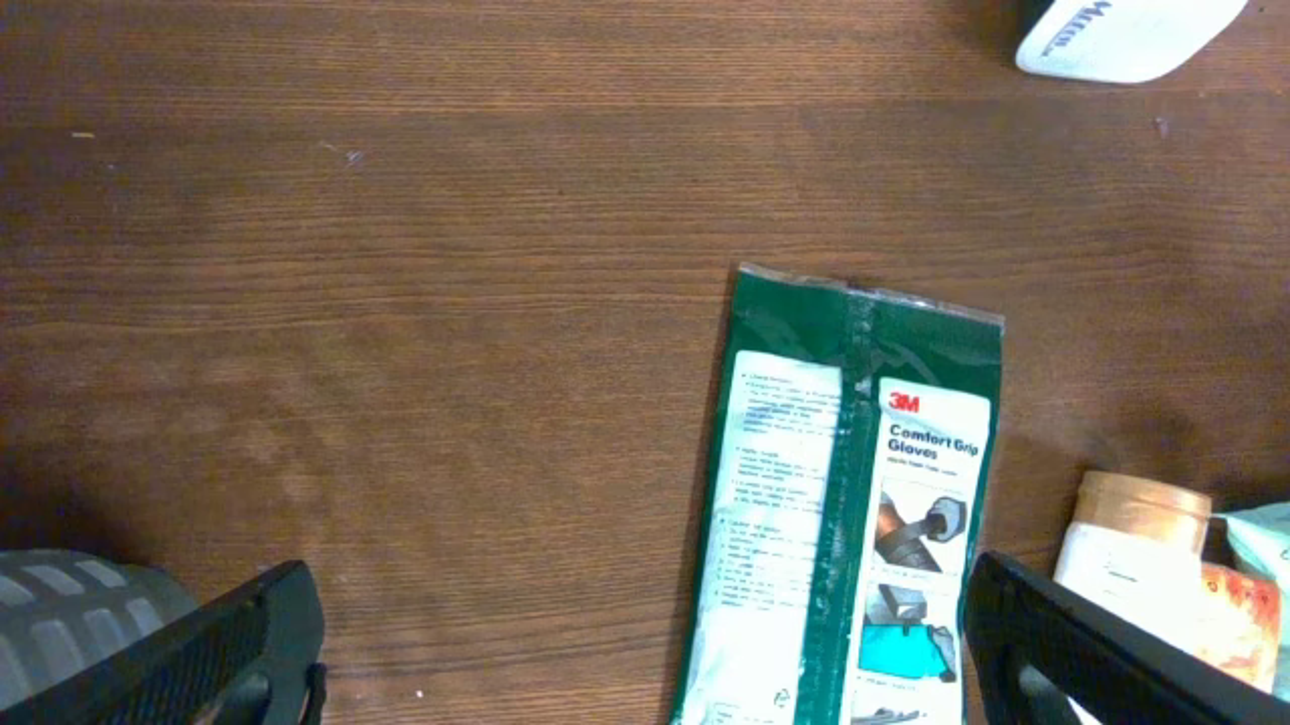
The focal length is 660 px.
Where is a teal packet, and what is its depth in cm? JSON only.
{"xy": [857, 403], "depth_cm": 31.4}
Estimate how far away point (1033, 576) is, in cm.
8.4
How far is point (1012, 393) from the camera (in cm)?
33.7
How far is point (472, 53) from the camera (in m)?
0.337
